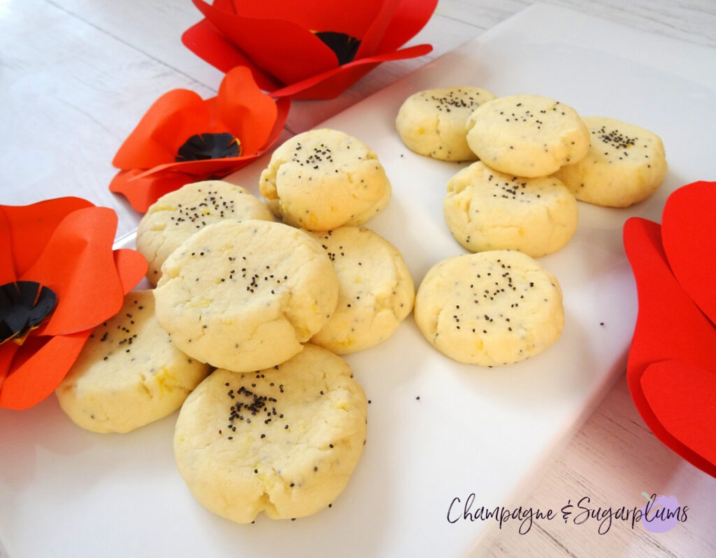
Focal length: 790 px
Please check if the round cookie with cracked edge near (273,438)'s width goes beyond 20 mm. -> Yes.
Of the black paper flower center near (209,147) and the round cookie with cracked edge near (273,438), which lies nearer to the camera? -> round cookie with cracked edge
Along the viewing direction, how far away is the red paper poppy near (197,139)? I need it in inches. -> 12.1
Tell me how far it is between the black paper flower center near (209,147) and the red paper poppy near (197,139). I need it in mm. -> 7
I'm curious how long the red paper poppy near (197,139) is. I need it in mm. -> 76
